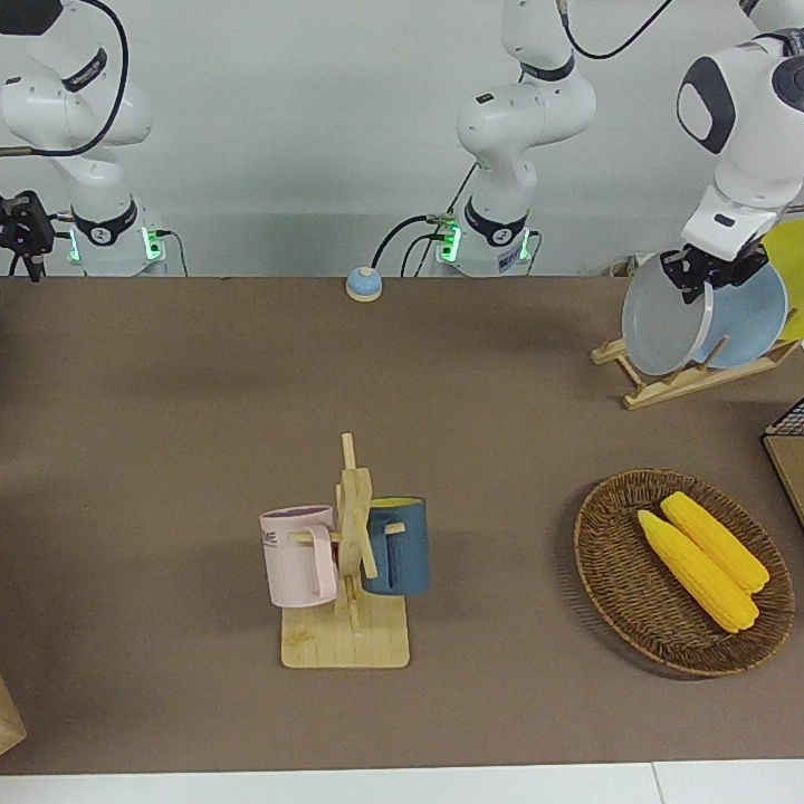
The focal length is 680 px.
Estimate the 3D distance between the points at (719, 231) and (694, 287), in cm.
17.4
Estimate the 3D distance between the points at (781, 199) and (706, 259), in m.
0.137
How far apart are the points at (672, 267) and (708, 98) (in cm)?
22.3
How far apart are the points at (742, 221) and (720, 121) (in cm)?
11.3
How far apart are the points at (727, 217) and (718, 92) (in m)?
0.133
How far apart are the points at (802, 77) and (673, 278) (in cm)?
29.3
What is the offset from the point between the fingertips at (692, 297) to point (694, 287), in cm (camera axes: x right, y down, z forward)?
-2.2, -0.7, -4.2
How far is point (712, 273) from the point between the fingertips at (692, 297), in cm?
6.2
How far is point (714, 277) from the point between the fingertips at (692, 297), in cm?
6.3
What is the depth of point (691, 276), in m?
0.923
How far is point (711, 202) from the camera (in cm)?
77.5
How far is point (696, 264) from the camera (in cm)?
88.0
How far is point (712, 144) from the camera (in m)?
0.747
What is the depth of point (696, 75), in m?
0.737
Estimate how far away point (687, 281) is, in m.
0.922
